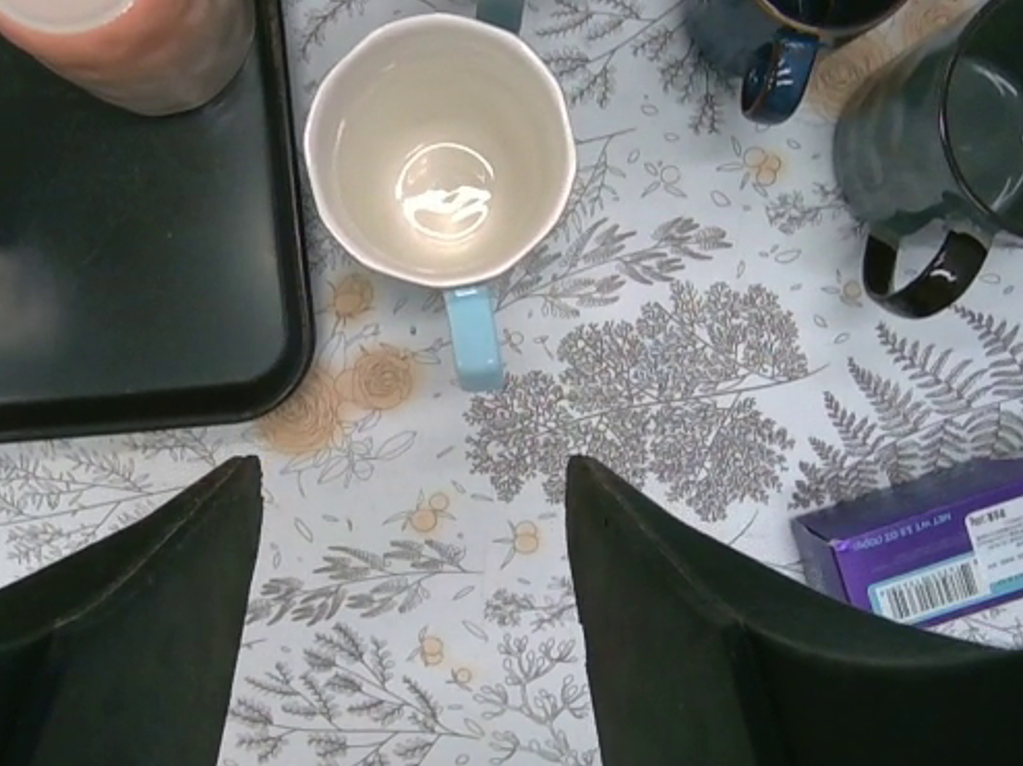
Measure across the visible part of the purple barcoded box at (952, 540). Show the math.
Physical span ≈ 5.6 cm
Endpoints: (932, 474), (974, 610)
Span in the image = √((974 − 932)² + (610 − 474)²) = 142 px
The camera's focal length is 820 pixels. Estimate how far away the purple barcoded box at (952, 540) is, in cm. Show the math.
Depth = focal length × physical span / span in the image = 820 × 5.6 / 142 = 32.3 cm
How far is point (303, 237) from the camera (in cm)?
34.1
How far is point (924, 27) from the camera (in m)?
0.341
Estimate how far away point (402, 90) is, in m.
0.278
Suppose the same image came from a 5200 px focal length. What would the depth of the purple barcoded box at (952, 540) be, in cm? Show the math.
Depth = focal length × physical span / span in the image = 5200 × 5.6 / 142 = 205.1 cm
